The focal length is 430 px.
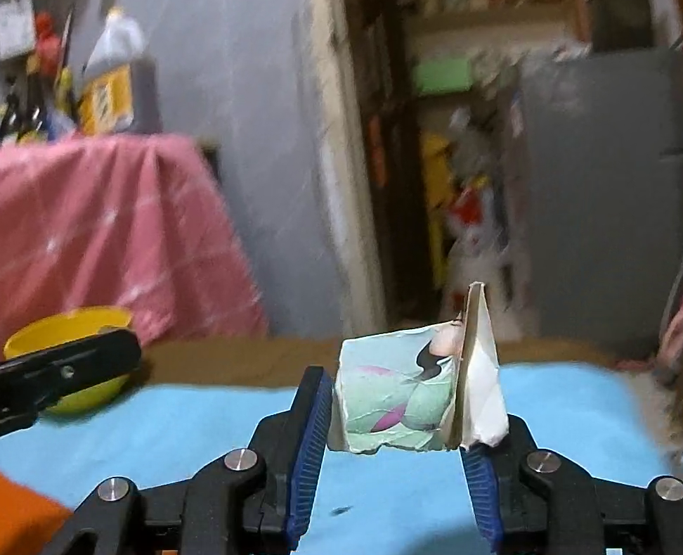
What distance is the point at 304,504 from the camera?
77mm

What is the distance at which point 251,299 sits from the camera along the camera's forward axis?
0.728m

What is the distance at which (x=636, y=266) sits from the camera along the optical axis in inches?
36.44

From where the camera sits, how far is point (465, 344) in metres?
0.113

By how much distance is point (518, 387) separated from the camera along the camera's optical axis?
233 mm

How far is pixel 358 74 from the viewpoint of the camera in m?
0.745

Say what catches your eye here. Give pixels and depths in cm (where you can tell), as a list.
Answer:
- bowl (73, 337)
- crumpled printed paper (417, 397): 11.2 cm

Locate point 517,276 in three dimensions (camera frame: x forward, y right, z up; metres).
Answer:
(1.378, 0.593, 0.001)

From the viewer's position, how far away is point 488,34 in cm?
164.8

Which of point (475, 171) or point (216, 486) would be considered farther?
point (475, 171)

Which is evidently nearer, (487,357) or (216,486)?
(216,486)

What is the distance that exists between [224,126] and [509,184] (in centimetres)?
95.3

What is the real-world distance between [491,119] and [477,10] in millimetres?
677

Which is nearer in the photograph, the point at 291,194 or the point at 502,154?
the point at 291,194

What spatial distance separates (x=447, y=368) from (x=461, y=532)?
3.63 inches

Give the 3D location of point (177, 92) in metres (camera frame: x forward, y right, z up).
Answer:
(0.755, -0.332, 0.359)

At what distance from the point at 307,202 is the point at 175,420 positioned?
0.511 m

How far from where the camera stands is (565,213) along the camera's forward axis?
950 millimetres
